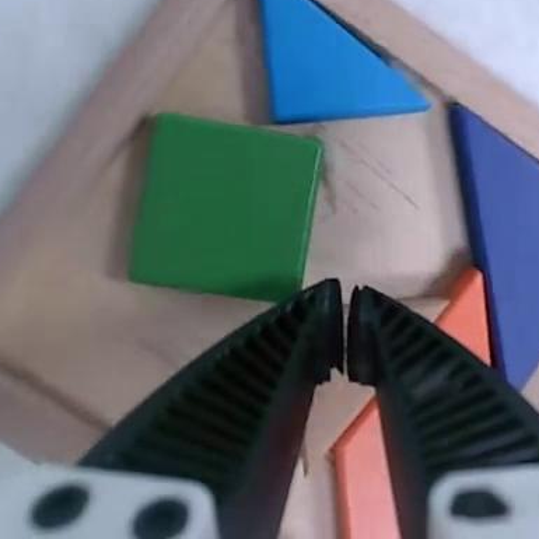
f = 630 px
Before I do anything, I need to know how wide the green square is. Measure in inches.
Somewhere near 1.4 inches.
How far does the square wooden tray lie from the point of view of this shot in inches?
Around 5.5 inches.
